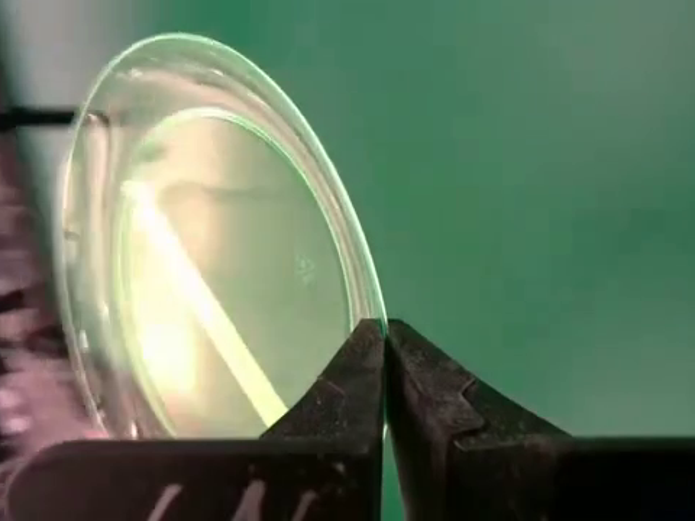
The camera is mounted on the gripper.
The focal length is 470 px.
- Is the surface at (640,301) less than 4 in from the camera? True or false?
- false
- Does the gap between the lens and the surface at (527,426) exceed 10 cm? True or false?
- false
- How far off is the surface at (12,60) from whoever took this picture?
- 35.4 cm
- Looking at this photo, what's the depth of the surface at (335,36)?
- 17.2 cm
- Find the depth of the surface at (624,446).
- 3.5 cm
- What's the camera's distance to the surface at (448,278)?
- 17.1 cm
